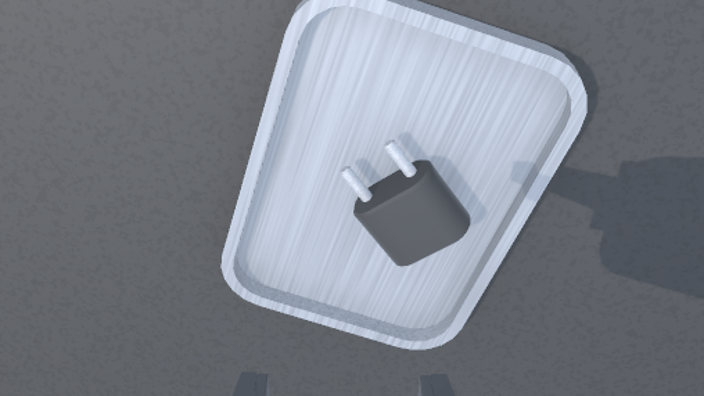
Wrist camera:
Question: What's the range from the camera to the point at column 646, row 207? Answer in centimeters.
Answer: The estimated depth of the point at column 646, row 207 from the camera is 25.9 cm.

Question: Need depth of the plug at column 409, row 209 from the camera. Answer in centimeters.
Answer: The range from the camera to the plug at column 409, row 209 is 24.0 cm.

Question: Which object has the greater depth, the tray at column 435, row 112 or the point at column 395, row 370?
Answer: Comparing the tray at column 435, row 112 with the point at column 395, row 370, the object at greater depth is the point at column 395, row 370.

Question: depth check: the point at column 524, row 92 vs the point at column 528, row 302, which is farther
Answer: Of the point at column 524, row 92 and the point at column 528, row 302, the one with the larger depth is the point at column 528, row 302.

Question: What's the depth of the point at column 338, row 123 in this frame? Answer in centimeters.
Answer: Looking through the camera, the point at column 338, row 123 is about 24.5 cm away.

